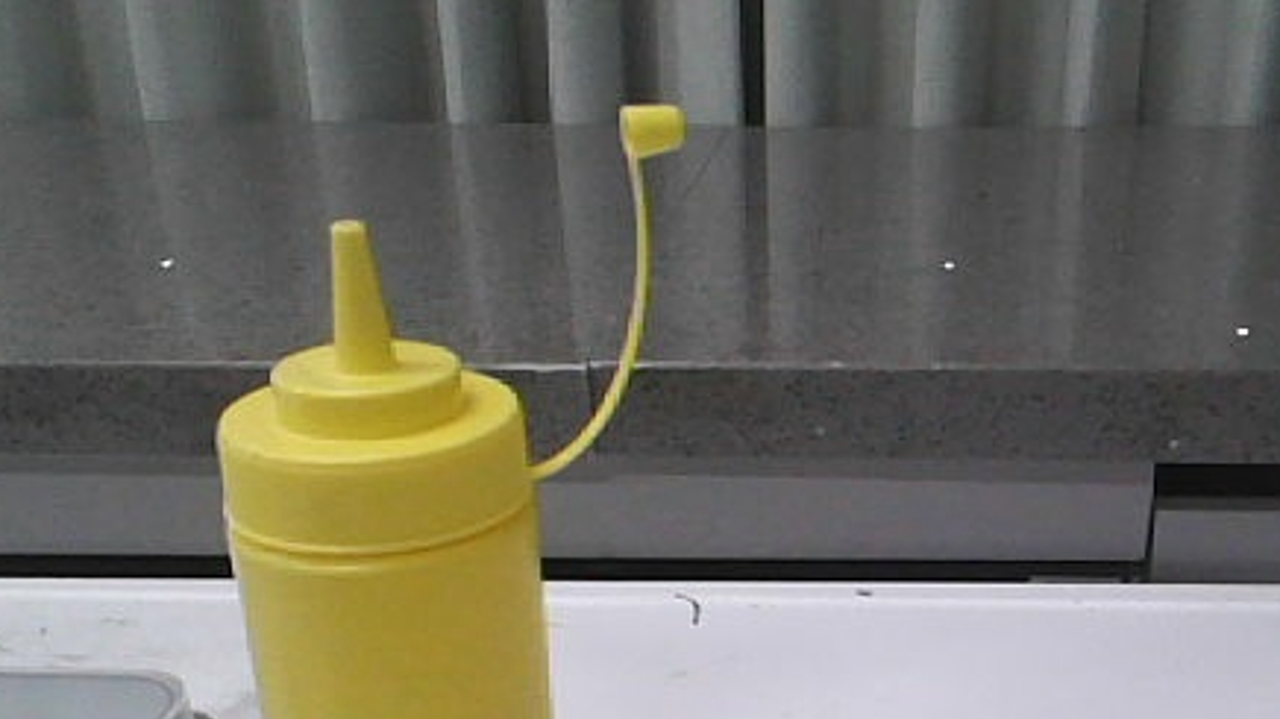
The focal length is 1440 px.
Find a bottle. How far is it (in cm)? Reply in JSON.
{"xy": [377, 471], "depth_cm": 28.2}
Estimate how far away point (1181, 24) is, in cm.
115.0
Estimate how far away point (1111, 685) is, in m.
0.53
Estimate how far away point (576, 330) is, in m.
0.61
